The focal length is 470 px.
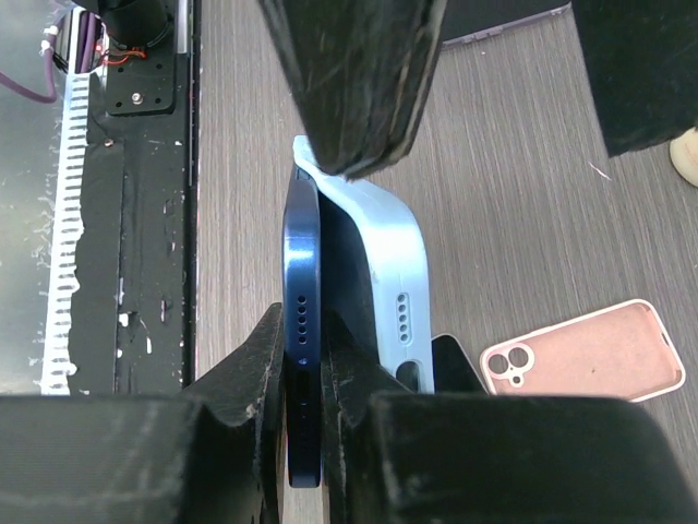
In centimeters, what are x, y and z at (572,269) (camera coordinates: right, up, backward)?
(19.3, -0.6, -42.5)

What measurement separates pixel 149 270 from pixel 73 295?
7.3 cm

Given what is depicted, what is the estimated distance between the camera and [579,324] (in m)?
0.410

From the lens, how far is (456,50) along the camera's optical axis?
0.478m

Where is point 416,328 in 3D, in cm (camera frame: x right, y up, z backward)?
(1.3, -1.3, -9.8)

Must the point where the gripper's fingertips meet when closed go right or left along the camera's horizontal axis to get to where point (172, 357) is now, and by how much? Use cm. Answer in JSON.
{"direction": "left", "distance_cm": 14.0}

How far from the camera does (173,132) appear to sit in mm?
454

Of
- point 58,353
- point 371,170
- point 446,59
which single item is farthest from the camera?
point 446,59

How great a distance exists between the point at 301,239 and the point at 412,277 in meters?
0.023

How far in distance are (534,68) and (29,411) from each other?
1.725ft

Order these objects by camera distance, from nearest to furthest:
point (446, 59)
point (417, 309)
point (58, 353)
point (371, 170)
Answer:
point (371, 170)
point (417, 309)
point (58, 353)
point (446, 59)

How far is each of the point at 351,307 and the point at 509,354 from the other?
1.055ft

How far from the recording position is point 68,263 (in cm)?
42.0

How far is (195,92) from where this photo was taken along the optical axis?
0.467m

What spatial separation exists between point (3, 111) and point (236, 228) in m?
0.283

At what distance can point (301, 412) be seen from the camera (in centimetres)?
10.0

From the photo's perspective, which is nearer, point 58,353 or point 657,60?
point 657,60

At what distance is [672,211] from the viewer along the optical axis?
0.438 m

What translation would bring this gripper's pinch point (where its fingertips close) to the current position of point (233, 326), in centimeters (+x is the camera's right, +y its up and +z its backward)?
(-8.8, -4.0, -26.2)

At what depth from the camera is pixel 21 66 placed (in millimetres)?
472

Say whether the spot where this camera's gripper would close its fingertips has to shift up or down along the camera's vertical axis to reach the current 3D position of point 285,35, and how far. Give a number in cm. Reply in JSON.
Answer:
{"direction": "up", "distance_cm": 4.7}

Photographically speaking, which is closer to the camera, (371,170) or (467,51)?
(371,170)

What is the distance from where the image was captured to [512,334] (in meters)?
0.411

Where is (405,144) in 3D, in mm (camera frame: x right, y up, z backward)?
(7, 16, -65)

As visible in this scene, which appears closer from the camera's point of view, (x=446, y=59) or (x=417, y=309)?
(x=417, y=309)

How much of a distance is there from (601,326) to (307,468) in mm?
378

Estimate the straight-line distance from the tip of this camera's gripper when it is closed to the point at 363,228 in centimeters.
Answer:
6.2
